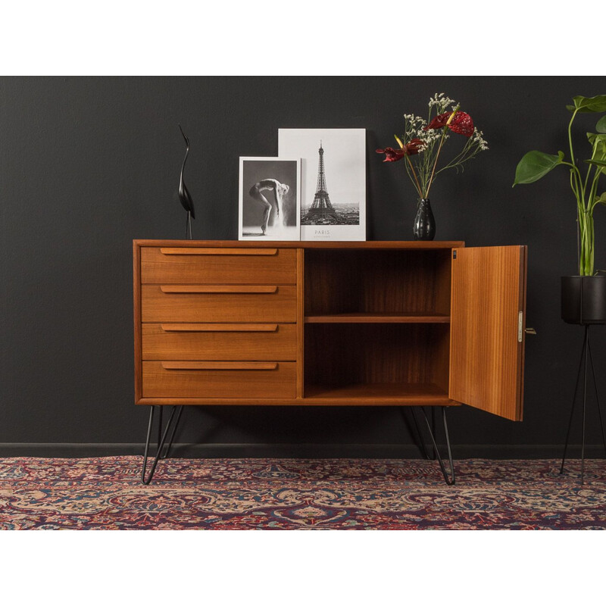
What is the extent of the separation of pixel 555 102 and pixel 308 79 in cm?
125

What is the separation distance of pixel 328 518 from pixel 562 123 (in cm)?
222

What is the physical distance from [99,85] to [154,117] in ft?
1.03

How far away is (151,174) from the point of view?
300 cm

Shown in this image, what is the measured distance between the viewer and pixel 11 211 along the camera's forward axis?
302 cm

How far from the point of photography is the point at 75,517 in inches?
90.7

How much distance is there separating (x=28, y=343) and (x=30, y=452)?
1.85ft

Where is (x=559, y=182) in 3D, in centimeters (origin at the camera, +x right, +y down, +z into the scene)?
(130, -61, 300)

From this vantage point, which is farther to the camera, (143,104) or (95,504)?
(143,104)

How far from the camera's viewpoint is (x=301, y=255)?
2.55 meters

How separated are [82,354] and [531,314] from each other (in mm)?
2304

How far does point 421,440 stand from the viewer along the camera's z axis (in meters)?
3.05

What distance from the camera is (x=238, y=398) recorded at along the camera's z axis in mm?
2570

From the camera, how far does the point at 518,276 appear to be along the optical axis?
2.17 metres

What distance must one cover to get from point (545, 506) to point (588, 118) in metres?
1.91

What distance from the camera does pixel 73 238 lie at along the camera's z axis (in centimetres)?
302

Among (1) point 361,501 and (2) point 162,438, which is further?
(2) point 162,438

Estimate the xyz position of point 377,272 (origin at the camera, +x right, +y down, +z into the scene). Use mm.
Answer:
(379, -156, 3004)

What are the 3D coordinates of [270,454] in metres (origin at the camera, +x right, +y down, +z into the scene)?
(-0.17, 0.78, 3.05)

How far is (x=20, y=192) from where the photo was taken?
9.91 ft

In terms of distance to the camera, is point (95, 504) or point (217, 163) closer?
point (95, 504)
